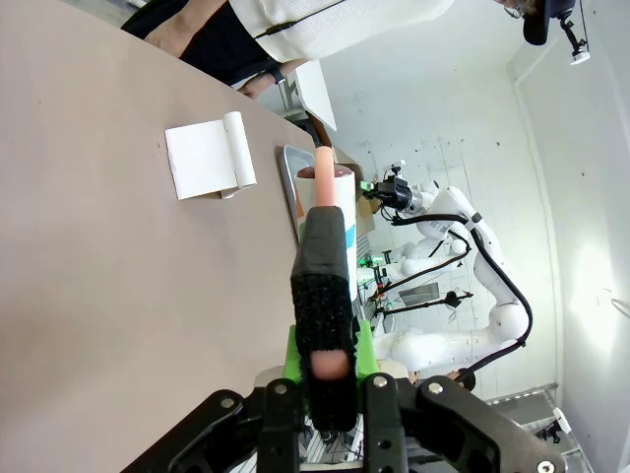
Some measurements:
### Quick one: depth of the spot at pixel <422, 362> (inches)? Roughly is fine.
40in, roughly.

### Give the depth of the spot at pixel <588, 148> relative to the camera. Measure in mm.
The spot at pixel <588, 148> sits about 2421mm away.

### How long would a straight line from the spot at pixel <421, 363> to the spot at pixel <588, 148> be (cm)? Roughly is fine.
My estimate is 279cm.

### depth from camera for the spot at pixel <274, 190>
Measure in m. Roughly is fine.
Depth: 0.81m.

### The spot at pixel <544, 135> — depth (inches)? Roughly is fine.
Its depth is about 129in.

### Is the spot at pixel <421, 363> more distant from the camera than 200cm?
no

